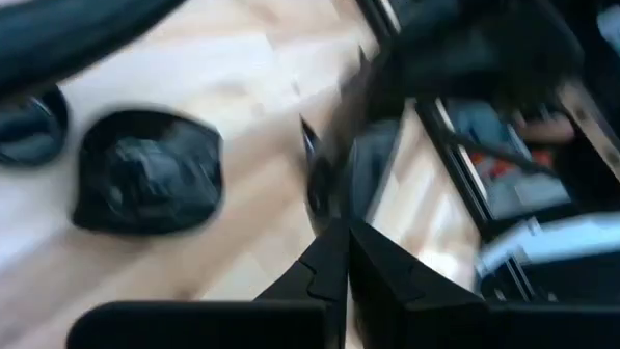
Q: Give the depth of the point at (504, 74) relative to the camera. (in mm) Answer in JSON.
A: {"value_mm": 139}
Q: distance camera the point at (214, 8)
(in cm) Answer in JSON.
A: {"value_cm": 33.6}
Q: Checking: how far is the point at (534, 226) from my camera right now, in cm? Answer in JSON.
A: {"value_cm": 61.9}
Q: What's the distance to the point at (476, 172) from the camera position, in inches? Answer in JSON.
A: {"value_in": 28.8}
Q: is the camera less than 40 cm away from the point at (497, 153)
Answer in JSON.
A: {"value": false}
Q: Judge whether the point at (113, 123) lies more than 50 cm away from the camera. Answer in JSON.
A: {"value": false}
